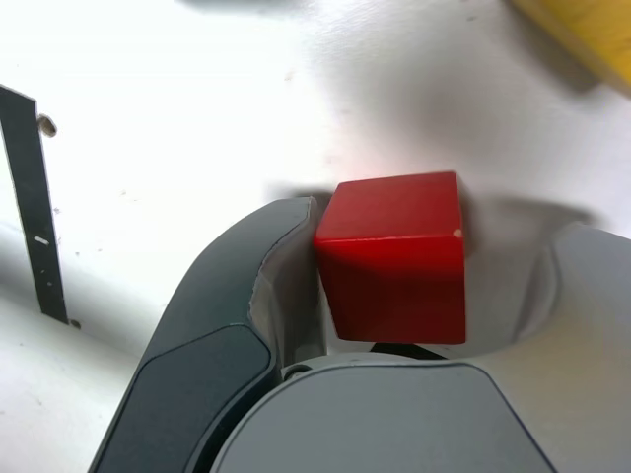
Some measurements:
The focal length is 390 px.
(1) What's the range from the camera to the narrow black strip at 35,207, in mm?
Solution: The depth is 190 mm.
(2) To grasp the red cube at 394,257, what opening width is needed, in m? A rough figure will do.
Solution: Around 0.04 m, I'd say.
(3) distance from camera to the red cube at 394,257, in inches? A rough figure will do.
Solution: Around 4 in.
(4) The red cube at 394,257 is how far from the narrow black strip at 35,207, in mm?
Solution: Roughly 184 mm in a straight line.
